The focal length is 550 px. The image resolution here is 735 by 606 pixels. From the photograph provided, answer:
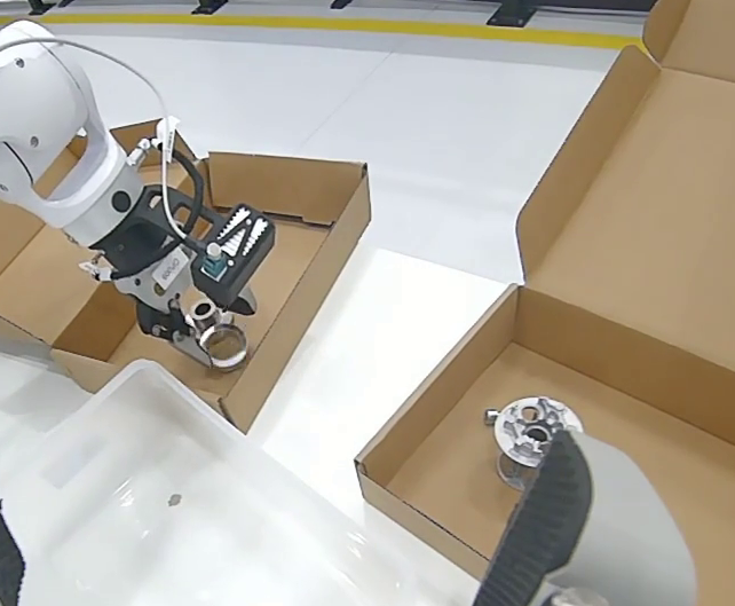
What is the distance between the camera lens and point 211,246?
15.96 inches

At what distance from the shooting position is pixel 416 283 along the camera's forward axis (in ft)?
1.923

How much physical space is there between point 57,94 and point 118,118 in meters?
1.786

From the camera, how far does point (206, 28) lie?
92.12 inches

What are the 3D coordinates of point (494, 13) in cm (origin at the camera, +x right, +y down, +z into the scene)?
(39.0, -90.7, 200.8)

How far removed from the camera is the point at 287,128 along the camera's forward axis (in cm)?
176.0

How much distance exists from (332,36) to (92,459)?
77.27 inches

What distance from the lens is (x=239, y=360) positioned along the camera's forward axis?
0.528 m

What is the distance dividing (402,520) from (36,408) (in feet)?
1.313

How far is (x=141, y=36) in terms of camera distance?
2416mm

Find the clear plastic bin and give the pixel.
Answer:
(257,599)

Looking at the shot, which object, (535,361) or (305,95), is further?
(305,95)

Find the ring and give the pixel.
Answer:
(222, 344)

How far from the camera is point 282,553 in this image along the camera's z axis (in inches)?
15.99

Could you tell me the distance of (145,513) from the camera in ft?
1.436

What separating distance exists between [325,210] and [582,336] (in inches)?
12.24

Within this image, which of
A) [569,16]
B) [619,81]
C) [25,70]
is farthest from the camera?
[569,16]

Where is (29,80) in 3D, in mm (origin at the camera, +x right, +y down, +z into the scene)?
(-217, -142, 351)

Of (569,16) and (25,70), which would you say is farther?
(569,16)
